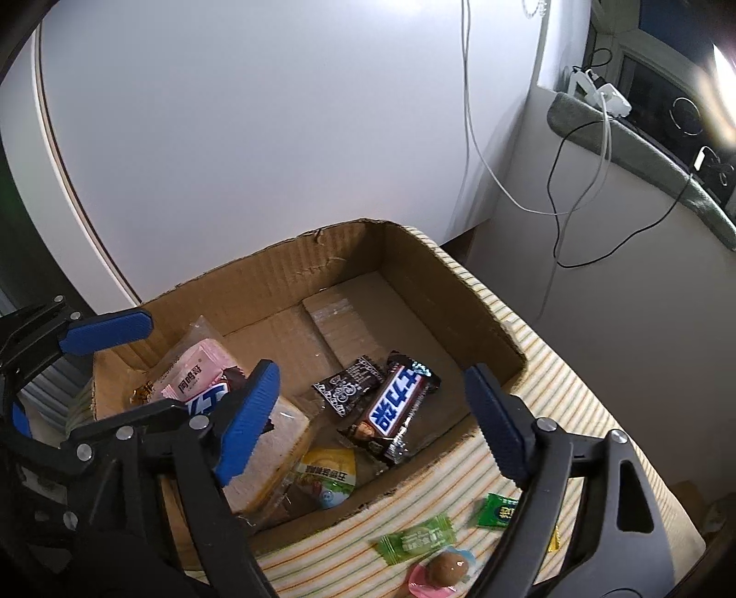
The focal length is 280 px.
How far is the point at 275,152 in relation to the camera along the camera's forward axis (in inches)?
8.20

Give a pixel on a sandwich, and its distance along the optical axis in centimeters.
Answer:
(272, 456), 12.9 centimeters

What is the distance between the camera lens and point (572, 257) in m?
0.44

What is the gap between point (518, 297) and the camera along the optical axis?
0.59 m

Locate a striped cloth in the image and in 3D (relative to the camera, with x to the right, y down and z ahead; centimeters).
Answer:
(543, 368), at (15.1, 6.8, 20.8)

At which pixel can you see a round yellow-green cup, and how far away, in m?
(329, 474), 0.136 m

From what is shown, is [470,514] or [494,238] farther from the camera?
[494,238]

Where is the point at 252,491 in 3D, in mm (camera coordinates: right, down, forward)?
(-63, 108, 114)

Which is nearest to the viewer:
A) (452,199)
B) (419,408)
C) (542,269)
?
(419,408)

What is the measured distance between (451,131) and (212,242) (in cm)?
31.6

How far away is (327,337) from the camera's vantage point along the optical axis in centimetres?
21.5

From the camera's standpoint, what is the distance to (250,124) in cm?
17.5

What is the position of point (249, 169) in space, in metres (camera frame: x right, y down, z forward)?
(-0.100, -0.100, 0.203)

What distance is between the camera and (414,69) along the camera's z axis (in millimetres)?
221

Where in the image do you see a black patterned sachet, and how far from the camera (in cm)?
[350,387], 17.5 cm

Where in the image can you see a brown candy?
[444,571]

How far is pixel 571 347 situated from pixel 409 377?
1.761ft

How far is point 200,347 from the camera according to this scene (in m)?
0.14

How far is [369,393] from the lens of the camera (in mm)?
174

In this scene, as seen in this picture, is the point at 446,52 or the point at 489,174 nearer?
the point at 446,52

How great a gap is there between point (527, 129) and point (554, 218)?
174mm

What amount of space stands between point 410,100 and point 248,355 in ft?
0.96
